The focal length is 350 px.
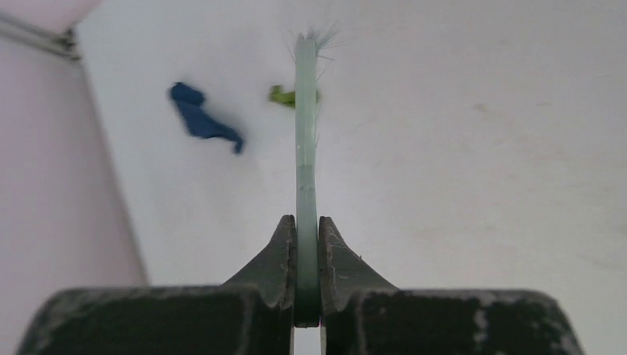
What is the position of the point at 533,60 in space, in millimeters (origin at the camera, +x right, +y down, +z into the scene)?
(221, -118, 345)

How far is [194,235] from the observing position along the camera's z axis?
0.488 meters

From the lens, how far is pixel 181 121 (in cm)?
50.5

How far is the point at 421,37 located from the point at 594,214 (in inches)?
9.75

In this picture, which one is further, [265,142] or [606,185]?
[265,142]

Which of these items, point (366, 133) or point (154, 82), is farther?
point (154, 82)

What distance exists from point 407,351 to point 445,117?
37.6 cm

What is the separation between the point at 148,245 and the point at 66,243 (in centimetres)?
11.9

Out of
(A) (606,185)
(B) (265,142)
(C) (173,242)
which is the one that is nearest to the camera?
(A) (606,185)

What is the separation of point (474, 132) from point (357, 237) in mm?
171

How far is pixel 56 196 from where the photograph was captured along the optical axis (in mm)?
527

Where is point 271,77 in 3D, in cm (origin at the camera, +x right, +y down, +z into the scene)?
(-5.5, -13.1, 45.4)

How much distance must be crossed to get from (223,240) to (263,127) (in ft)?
0.529

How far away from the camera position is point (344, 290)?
71mm

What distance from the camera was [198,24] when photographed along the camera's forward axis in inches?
19.79

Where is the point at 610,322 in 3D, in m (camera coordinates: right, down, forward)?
(0.274, 0.134, 0.313)

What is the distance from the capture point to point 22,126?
0.525 meters

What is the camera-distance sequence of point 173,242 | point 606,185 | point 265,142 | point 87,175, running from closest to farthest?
point 606,185 → point 265,142 → point 173,242 → point 87,175

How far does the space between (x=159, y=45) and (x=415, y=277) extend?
488 mm

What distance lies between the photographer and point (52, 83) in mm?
602

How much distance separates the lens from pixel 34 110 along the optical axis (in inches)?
21.76

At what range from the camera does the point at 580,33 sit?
1.088 feet

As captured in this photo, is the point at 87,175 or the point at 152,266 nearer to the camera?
the point at 152,266
